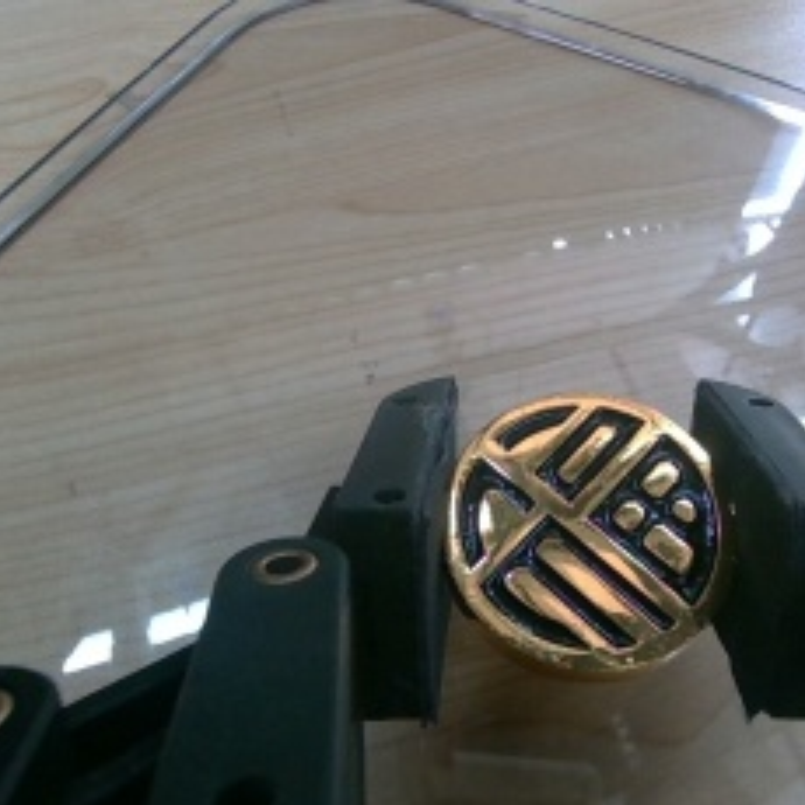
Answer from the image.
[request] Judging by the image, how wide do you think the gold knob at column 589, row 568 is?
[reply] 30 mm
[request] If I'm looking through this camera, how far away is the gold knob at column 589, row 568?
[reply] 83 mm
